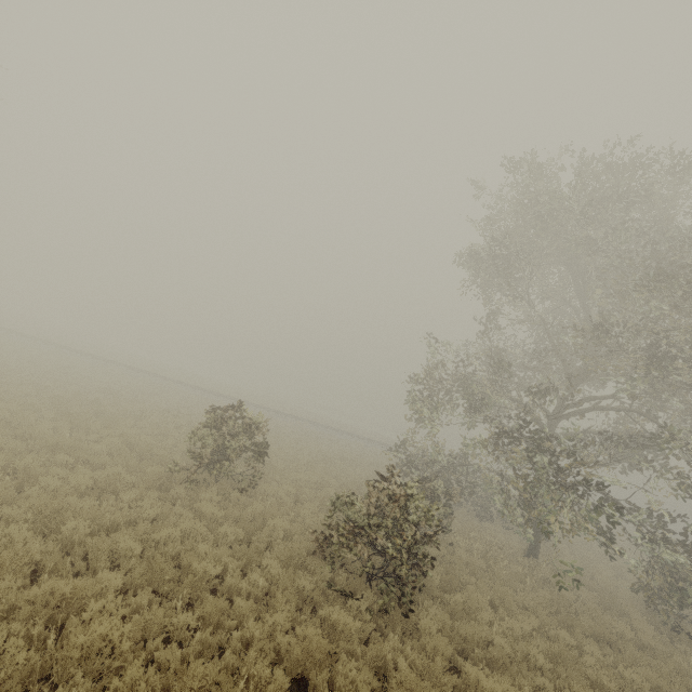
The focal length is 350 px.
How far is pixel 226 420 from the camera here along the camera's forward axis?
1211 cm

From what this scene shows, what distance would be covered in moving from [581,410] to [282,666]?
1502cm

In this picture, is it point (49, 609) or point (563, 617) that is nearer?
point (49, 609)

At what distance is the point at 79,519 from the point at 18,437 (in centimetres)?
643

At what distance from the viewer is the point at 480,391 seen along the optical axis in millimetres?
17516

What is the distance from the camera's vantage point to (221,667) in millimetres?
5469

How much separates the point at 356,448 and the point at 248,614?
2722 cm

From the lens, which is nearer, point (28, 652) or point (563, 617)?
point (28, 652)

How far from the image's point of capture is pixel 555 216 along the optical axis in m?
14.4

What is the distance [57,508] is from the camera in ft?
26.2

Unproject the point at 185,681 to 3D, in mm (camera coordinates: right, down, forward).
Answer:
(-2195, 4590, 4730)

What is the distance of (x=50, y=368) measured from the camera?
23828 millimetres

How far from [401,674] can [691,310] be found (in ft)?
41.2

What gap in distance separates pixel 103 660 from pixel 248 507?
252 inches

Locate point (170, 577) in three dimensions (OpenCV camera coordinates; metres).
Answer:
(-3.40, 4.49, 6.70)

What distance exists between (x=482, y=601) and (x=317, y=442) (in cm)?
2117

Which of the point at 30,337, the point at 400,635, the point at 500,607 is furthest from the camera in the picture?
the point at 30,337

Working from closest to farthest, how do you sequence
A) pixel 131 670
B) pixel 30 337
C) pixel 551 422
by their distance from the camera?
1. pixel 131 670
2. pixel 551 422
3. pixel 30 337

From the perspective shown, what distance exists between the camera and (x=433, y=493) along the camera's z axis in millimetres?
13492

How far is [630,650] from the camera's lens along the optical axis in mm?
9844

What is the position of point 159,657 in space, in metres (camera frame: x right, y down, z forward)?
(-2.85, 4.76, 5.29)

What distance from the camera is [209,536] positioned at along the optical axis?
9.00 m
